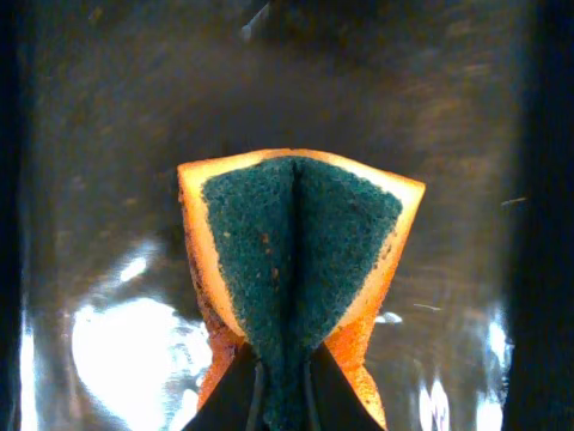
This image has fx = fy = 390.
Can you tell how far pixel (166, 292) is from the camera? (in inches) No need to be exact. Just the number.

5

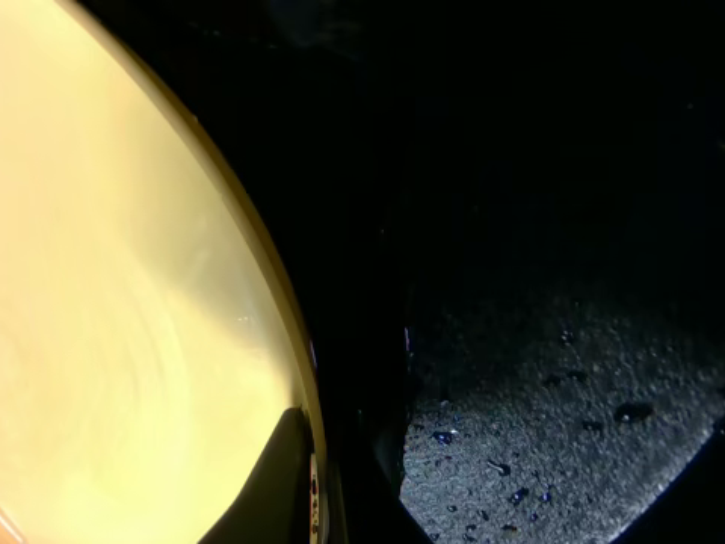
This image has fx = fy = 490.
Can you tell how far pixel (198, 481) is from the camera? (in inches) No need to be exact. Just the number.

4

